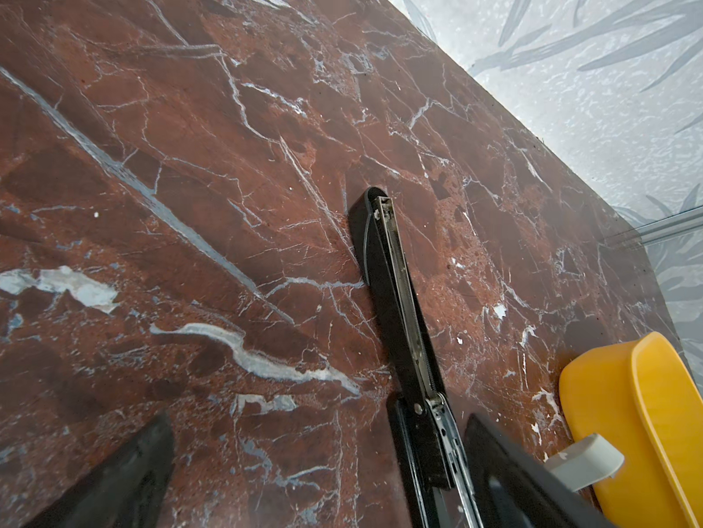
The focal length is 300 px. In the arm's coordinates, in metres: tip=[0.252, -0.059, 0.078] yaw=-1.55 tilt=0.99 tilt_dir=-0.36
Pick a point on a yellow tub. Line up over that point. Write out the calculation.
Yellow tub: at (628, 391)
Where the gripper would land: (244, 423)
Offset right in the image ~ 0.305 m
Offset up in the image ~ 0.014 m
Image right, in the arm's axes = (cos(yaw), sin(yaw)) = (cos(-1.55), sin(-1.55)) = (0.021, -1.000)
Image up, in the arm's axes = (-sin(yaw), cos(yaw)) = (1.000, 0.021)
Move = offset right * image right + offset up * image up = 0.305 * (0.021, -1.000) + 0.014 * (1.000, 0.021) = (0.020, -0.305) m
New position = tip + move = (0.252, -0.059) + (0.020, -0.305) = (0.272, -0.364) m
Distance to move = sqrt(0.020**2 + (-0.305)**2) = 0.306 m
Already lined up (within 0.02 m)? 0.306 >= 0.02, so no
